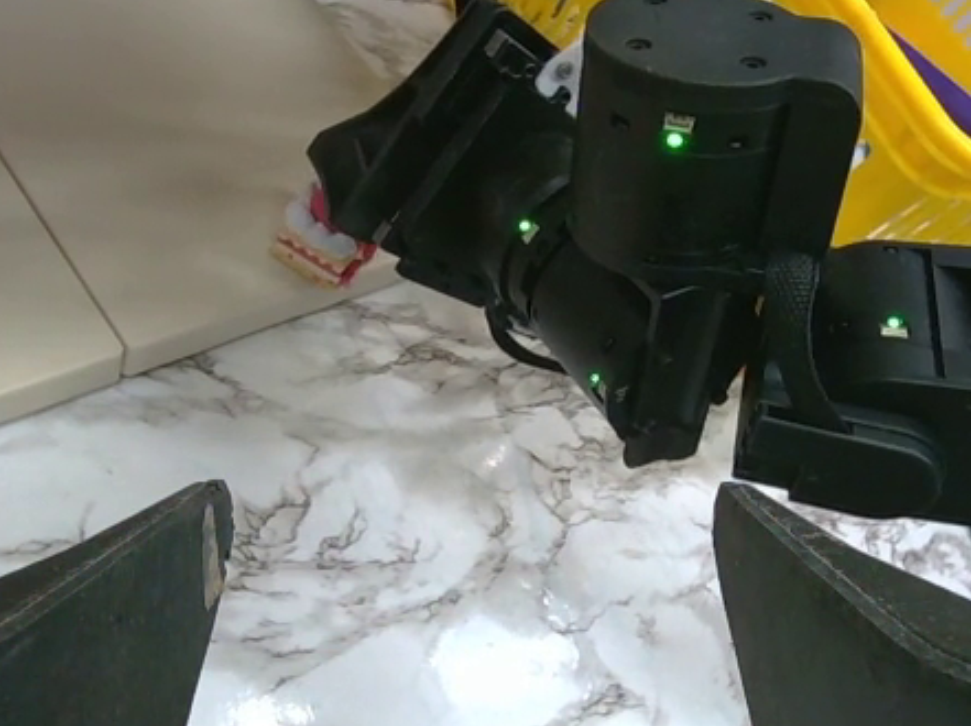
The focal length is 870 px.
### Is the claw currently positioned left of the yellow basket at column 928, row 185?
yes

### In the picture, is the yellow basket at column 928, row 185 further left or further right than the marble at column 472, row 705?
right

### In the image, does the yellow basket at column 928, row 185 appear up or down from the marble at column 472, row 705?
up

